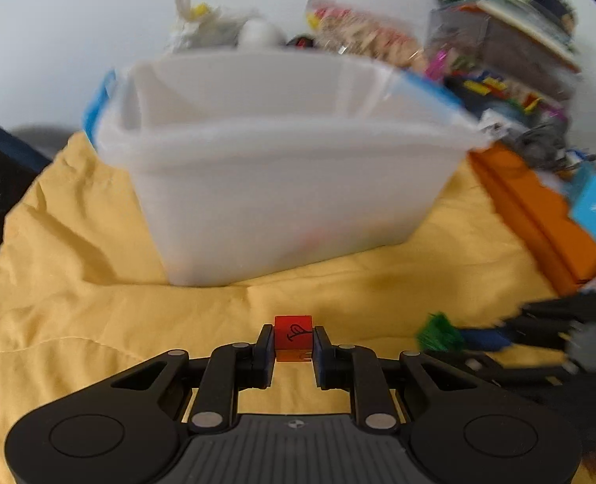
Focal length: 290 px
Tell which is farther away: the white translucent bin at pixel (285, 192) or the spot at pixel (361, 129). It would be the white translucent bin at pixel (285, 192).
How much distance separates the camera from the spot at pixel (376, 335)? 7.8 in or so.
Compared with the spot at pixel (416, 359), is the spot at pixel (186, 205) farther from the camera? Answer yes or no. Yes.
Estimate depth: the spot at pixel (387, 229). 10.0 in, roughly.
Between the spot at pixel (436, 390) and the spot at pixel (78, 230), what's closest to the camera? The spot at pixel (436, 390) is closer to the camera.
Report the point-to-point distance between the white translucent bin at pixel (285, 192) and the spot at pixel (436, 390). 5.2 in
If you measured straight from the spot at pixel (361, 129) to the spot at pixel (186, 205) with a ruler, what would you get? My estimate is 3.9 in.
